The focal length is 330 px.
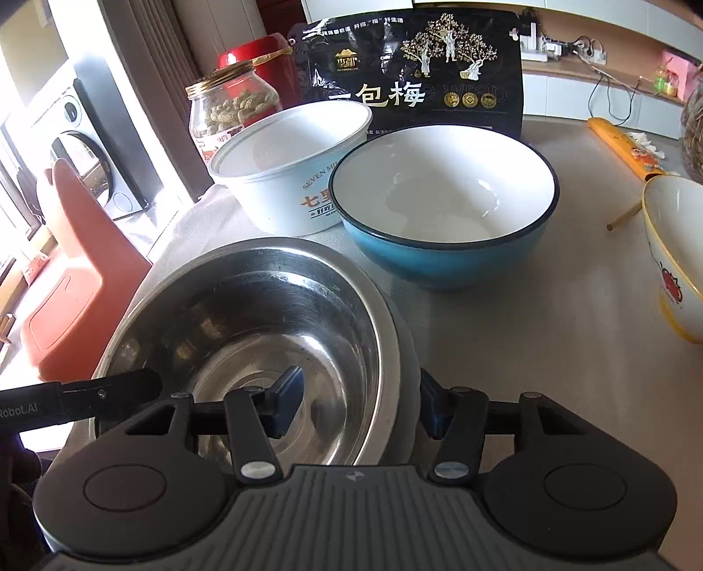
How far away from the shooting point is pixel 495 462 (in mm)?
127

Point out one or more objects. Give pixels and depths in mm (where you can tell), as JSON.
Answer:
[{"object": "yellow-rimmed small bowl", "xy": [672, 255]}, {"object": "blue bowl", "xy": [444, 193]}, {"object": "black snack bag", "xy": [418, 66], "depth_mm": 284}, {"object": "white floral bowl", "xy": [407, 350]}, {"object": "steel bowl", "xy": [262, 317], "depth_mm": 181}, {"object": "white tub", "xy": [284, 175], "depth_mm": 215}]

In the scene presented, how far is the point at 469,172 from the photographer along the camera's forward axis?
0.22m

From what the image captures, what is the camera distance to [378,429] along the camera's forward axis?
0.09m

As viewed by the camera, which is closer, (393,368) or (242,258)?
(393,368)

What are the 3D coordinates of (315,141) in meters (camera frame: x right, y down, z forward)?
(-0.042, -0.162, 0.314)

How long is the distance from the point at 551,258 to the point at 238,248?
213 mm

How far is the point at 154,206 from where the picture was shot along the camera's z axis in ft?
4.57

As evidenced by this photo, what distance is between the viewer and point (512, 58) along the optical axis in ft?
0.80

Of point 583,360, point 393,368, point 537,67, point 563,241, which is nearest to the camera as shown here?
point 393,368

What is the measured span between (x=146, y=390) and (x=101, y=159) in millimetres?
1688

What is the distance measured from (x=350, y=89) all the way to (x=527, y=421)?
0.37m

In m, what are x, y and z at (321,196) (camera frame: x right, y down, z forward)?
(-0.026, -0.076, 0.242)

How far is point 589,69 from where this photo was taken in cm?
101.8

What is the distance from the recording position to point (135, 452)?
52mm

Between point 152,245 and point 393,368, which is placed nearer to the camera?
point 393,368

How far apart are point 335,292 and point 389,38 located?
0.989 ft

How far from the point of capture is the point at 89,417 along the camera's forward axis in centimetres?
12.1
